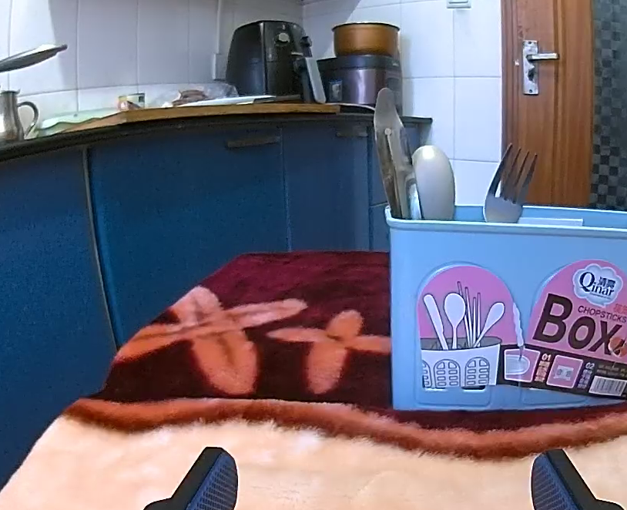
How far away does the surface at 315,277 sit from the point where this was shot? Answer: 48.1 centimeters
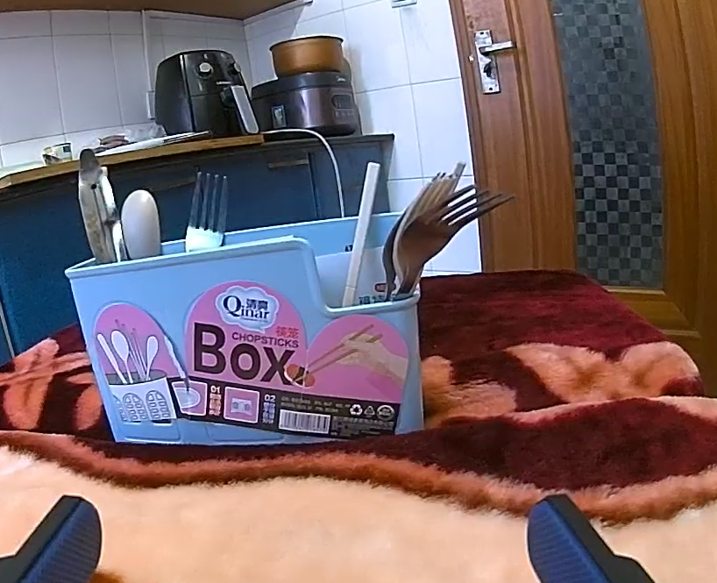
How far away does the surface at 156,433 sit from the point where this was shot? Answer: 28.5 centimeters
